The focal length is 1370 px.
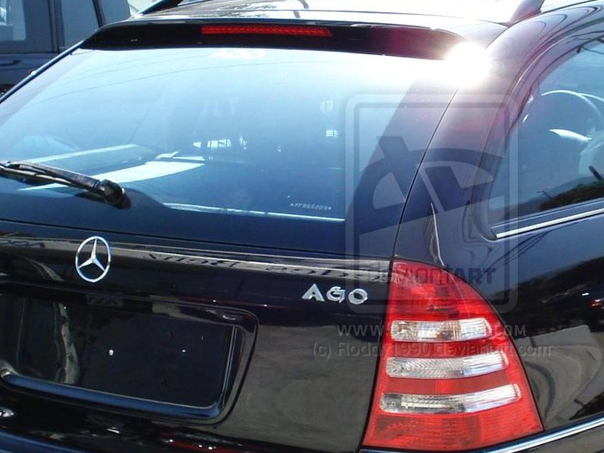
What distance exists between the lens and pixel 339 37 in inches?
136

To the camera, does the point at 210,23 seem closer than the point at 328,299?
No

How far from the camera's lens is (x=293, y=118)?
131 inches

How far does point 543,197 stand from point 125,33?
1.42 m

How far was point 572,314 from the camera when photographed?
3.04 meters

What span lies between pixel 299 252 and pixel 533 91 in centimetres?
75

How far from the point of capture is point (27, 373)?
3370 millimetres

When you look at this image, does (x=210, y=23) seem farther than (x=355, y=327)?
Yes

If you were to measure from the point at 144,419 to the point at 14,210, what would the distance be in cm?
63

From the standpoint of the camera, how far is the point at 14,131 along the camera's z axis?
372 centimetres

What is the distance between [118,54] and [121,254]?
37.6 inches

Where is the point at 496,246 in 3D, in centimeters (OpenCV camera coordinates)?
(42, 4, 296)

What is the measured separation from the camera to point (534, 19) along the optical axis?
3.43 meters

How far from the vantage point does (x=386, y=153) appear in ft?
9.96

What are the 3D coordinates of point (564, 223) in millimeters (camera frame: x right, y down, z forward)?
(609, -7, 3154)

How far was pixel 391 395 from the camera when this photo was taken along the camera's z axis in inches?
114

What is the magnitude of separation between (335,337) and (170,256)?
0.43 m

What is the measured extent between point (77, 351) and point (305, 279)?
2.15 feet

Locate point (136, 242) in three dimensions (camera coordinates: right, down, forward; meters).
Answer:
(-0.37, 0.03, 3.14)

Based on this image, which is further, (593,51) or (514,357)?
(593,51)

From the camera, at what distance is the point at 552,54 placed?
3.38 m
